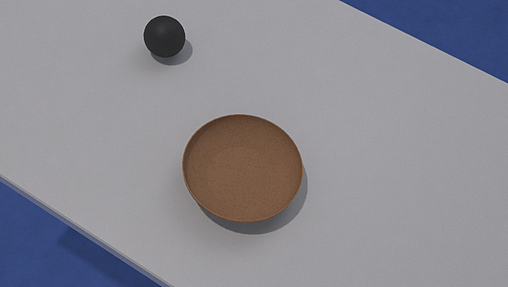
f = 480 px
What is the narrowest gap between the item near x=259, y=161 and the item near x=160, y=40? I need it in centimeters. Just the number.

12.6

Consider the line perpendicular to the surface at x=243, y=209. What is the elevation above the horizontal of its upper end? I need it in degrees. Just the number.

66

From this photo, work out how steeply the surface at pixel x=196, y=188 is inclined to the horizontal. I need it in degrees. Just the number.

37

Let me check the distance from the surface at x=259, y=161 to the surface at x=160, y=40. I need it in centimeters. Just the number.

20.7

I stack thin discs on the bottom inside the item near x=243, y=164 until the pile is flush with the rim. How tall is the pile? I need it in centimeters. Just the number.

3.1

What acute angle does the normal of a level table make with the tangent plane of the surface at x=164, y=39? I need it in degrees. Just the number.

41

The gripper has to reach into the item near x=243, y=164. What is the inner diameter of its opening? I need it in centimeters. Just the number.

14.0

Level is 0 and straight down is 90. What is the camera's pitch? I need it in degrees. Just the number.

58

